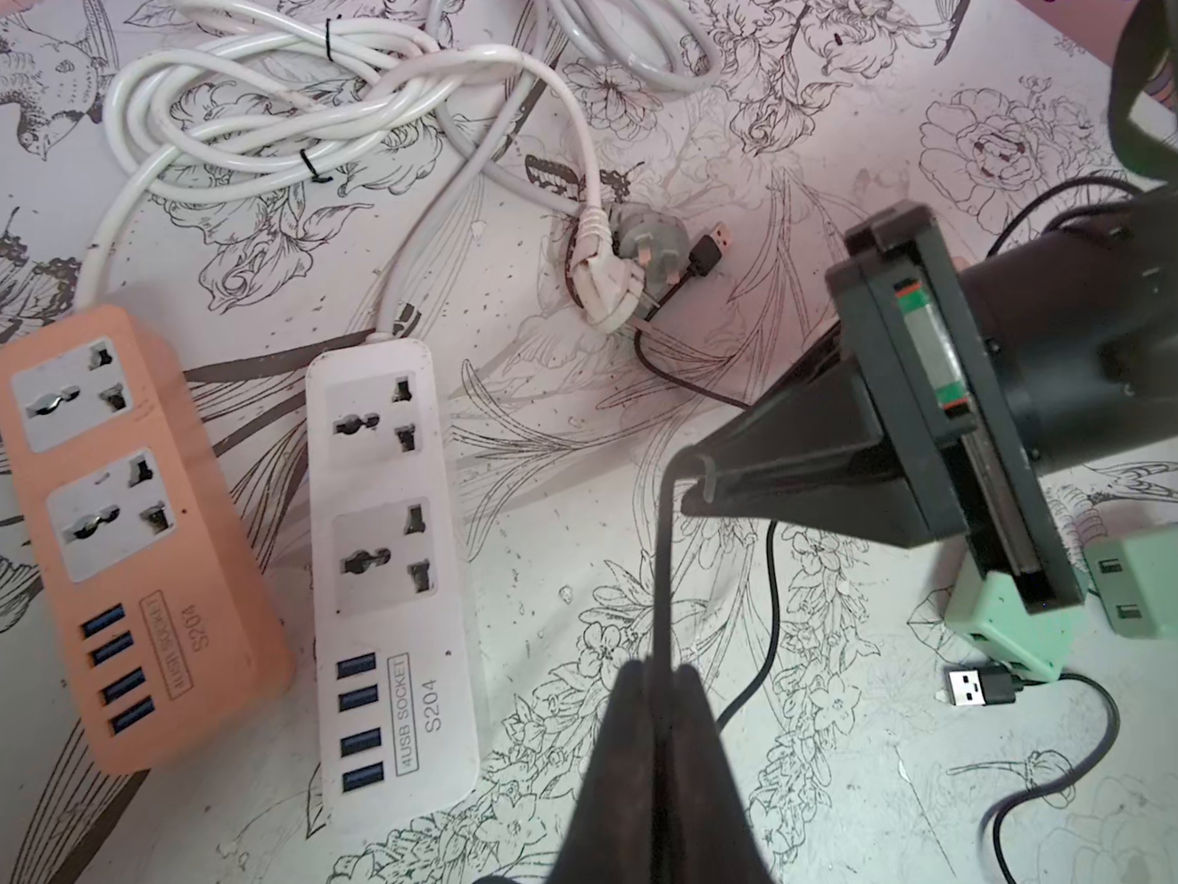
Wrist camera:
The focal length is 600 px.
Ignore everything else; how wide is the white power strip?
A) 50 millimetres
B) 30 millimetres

A

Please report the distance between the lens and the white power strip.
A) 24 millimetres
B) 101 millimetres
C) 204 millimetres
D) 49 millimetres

C

